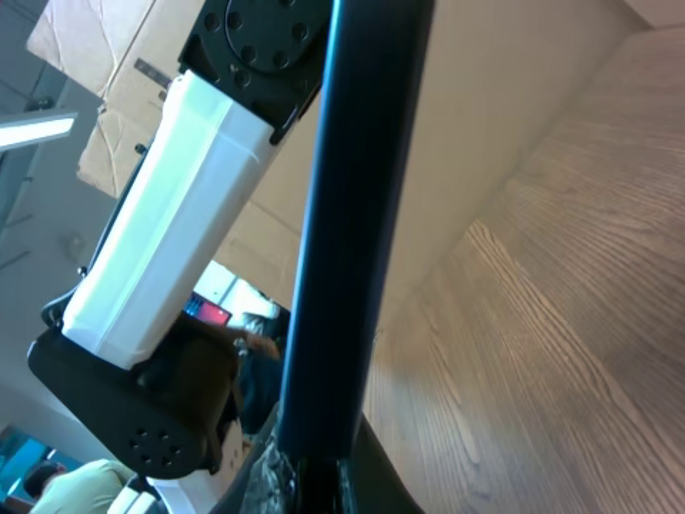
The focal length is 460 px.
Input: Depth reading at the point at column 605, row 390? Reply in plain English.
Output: The depth is 0.404 meters.
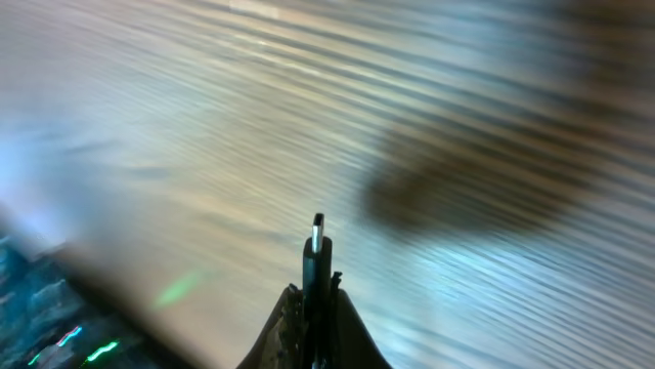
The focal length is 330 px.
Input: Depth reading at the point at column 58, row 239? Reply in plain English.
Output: The depth is 0.392 meters.
